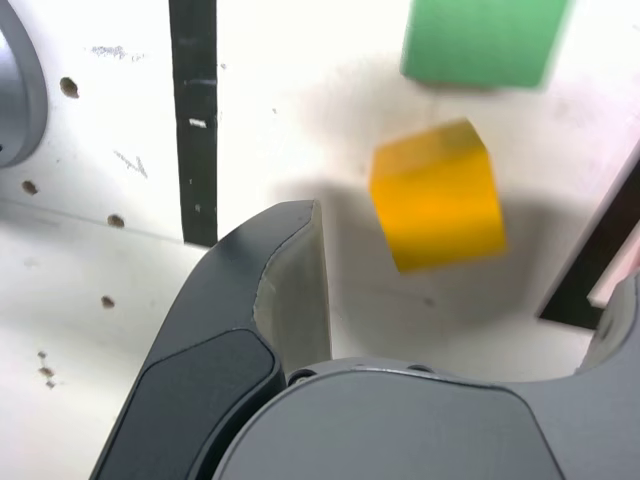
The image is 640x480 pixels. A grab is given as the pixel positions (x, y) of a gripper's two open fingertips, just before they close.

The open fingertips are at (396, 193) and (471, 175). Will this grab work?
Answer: No

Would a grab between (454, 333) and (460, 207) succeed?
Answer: No

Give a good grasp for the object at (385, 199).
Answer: [[361, 204], [514, 162]]

